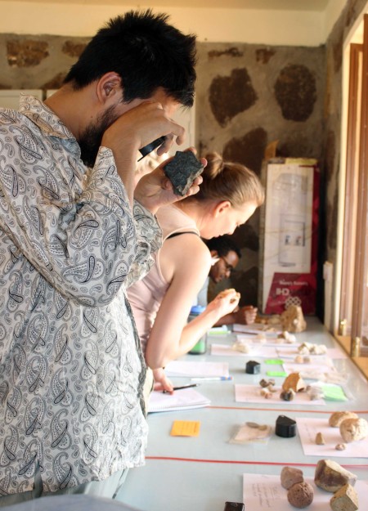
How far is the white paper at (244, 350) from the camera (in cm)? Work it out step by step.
Edges: (210, 348), (276, 351)
Actual span across the line of sight ~ 27.8 cm
Apparent span = sqrt((276 - 210)**2 + (351 - 348)**2) = 66 px
Focal length ~ 550 px
Distance = focal length * actual span / apparent span = 550 * 27.8 / 66 = 231.7 cm
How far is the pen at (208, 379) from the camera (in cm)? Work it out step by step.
Edges: (190, 380), (232, 378)
Actual span across the line of sight ~ 14.5 cm
Apparent span = sqrt((232 - 190)**2 + (380 - 378)**2) = 42 px
Distance = focal length * actual span / apparent span = 550 * 14.5 / 42 = 189.9 cm
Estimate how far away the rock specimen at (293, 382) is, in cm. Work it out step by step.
Edges: (282, 385), (305, 385)
Actual span across the line of sight ~ 7.7 cm
Apparent span = 305 - 282 = 23 px
Distance = focal length * actual span / apparent span = 550 * 7.7 / 23 = 184.1 cm
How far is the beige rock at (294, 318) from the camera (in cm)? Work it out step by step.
Edges: (293, 304), (293, 333)
Actual span across the line of sight ~ 14.3 cm
Apparent span = 333 - 304 = 29 px
Distance = focal length * actual span / apparent span = 550 * 14.3 / 29 = 271.2 cm
